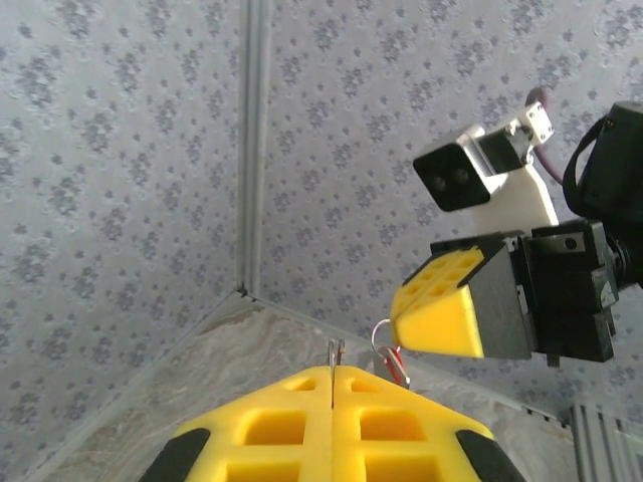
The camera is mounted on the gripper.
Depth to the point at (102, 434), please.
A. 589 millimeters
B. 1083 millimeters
A
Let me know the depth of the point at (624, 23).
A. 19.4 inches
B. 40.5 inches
A
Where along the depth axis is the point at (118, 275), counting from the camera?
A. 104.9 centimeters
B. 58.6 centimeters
B
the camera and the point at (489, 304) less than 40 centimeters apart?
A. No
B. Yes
B
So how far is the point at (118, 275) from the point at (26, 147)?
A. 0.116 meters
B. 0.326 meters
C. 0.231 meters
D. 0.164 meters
C
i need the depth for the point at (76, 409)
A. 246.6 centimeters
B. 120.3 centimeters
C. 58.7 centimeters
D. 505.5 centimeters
C
